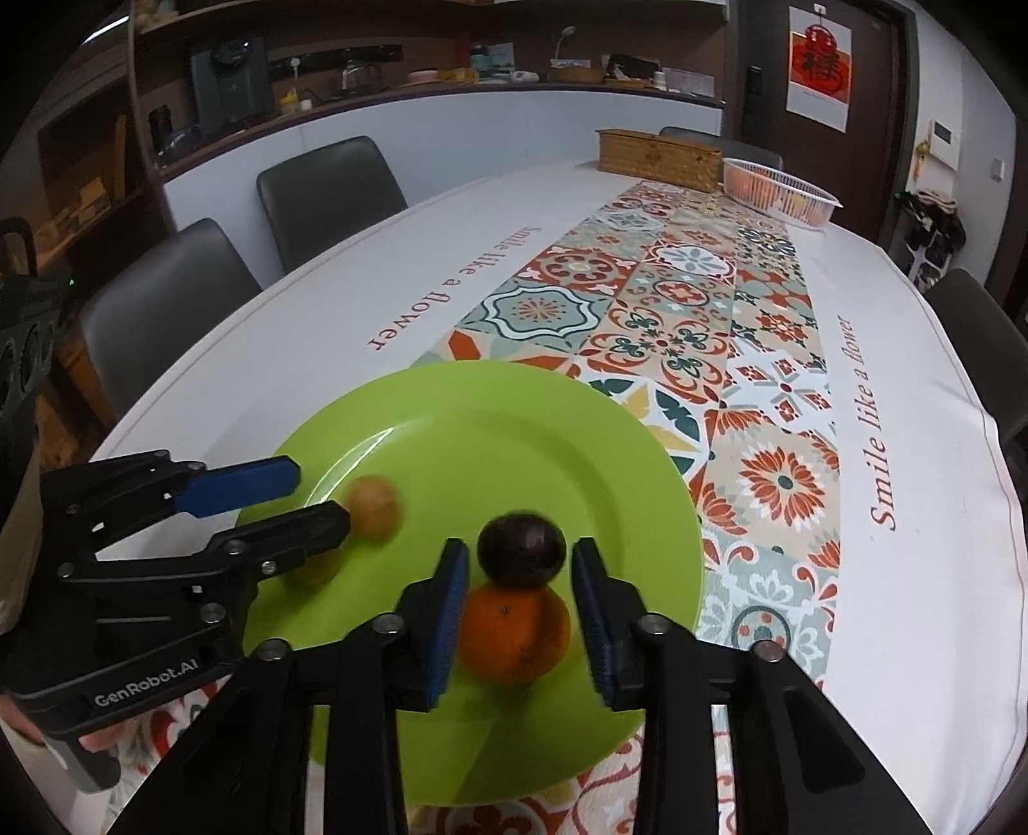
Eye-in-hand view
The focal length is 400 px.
The physical width of the dark fruit at (522,549) comes out to 27mm.
Of the green plate and the white basket, the more remote from the camera is the white basket.
